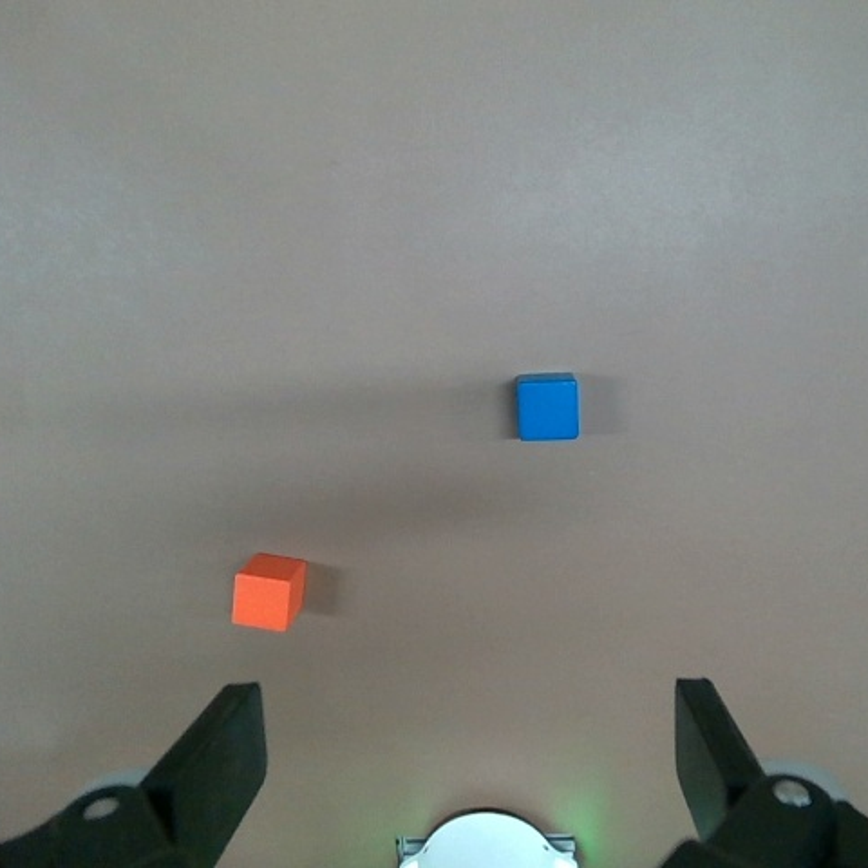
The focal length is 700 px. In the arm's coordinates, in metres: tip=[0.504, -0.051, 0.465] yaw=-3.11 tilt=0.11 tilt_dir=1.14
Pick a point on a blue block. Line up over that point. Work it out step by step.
Blue block: at (545, 396)
Where the gripper would land: (523, 399)
Error right in the picture ≈ 0.018 m
Error up in the picture ≈ 0.001 m
Picture right, in the arm's axes = (cos(yaw), sin(yaw)) = (cos(-3.11), sin(-3.11)) = (-1.000, -0.032)
Picture up, in the arm's axes = (-sin(yaw), cos(yaw)) = (0.032, -1.000)
Move = error right × picture right + error up × picture up = 0.018 × (-1.000, -0.032) + 0.001 × (0.032, -1.000) = (-0.018, -0.002) m
Goal = tip + move = (0.504, -0.051) + (-0.018, -0.002) = (0.486, -0.053) m
Length of the move = √((-0.018)² + (-0.002)²) = 0.018 m
Lined up already (within 0.02 m)? 0.018 < 0.02, so yes
